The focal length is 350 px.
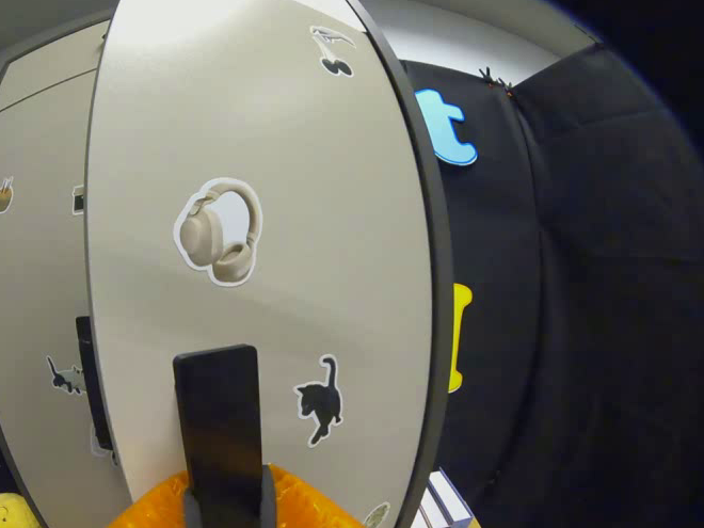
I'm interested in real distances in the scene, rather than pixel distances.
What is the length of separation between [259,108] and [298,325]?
9.8cm

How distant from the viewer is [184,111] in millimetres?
100

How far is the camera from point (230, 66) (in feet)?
0.377

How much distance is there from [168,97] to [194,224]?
2.24 inches

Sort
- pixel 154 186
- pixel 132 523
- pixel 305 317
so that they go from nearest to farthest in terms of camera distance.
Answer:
pixel 132 523, pixel 154 186, pixel 305 317

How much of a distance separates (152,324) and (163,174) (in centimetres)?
5.5

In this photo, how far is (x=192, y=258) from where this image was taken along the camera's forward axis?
9.8 cm

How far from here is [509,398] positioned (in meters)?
0.786

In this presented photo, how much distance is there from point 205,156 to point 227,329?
0.221 feet

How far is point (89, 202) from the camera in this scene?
0.255ft

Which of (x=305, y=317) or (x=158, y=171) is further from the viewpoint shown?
(x=305, y=317)

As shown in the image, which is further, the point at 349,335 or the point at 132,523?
the point at 349,335

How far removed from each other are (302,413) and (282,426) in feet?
0.035

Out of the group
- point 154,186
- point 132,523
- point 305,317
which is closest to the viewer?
point 132,523

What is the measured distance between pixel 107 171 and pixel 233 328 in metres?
0.071

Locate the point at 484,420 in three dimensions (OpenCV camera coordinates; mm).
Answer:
(378, 416, 756)

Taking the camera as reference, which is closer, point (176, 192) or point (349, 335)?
point (176, 192)

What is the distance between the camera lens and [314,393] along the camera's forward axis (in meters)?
0.127

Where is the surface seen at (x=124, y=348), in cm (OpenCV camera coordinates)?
(-6.5, 2.7, 8.0)

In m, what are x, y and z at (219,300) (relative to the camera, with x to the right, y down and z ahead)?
(-0.042, 0.013, 0.102)

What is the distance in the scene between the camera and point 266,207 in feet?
0.387

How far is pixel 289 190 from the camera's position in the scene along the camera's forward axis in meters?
0.125

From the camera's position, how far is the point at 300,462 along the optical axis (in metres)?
0.119
